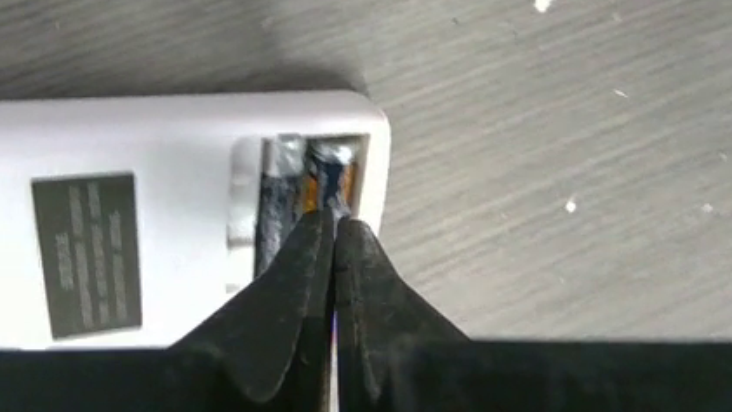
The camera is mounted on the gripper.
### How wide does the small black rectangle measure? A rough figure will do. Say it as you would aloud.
seventeen millimetres

